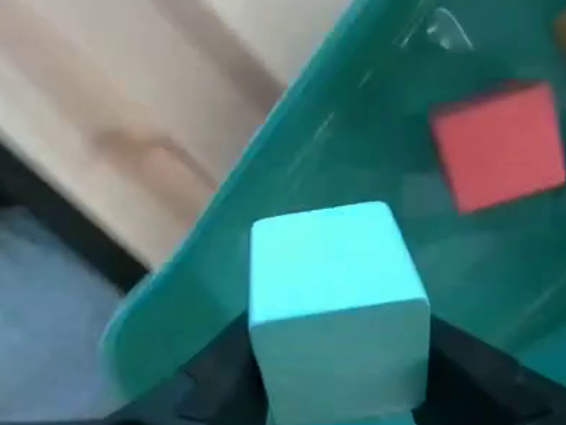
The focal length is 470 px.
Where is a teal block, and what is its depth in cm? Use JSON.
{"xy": [337, 293], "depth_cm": 7.5}
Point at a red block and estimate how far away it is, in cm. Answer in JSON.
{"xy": [494, 130], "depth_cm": 12.4}
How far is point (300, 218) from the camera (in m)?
0.092
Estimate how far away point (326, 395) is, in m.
0.082
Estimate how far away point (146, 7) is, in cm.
15.4
